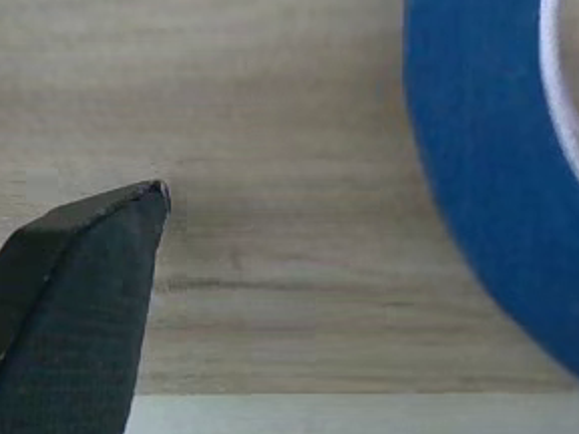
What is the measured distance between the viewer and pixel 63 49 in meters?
0.11

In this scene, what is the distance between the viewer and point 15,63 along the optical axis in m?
0.11

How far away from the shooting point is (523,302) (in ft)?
0.35

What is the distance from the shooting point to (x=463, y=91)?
0.10 metres

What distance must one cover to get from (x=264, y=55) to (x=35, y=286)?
5.0cm

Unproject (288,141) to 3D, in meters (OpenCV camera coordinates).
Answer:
(0.000, -0.011, 0.112)

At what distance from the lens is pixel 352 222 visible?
113 mm

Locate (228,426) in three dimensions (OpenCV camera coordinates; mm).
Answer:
(-8, 30, 118)

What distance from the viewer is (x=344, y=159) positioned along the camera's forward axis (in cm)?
11.2

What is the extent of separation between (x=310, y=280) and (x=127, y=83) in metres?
0.04

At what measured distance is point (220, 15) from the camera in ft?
0.36

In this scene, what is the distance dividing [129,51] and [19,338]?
5.4 cm

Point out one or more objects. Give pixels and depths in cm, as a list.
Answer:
- blue tape (501, 159): 10.3 cm

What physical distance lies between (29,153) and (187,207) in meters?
0.02

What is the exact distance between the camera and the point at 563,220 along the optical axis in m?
0.10
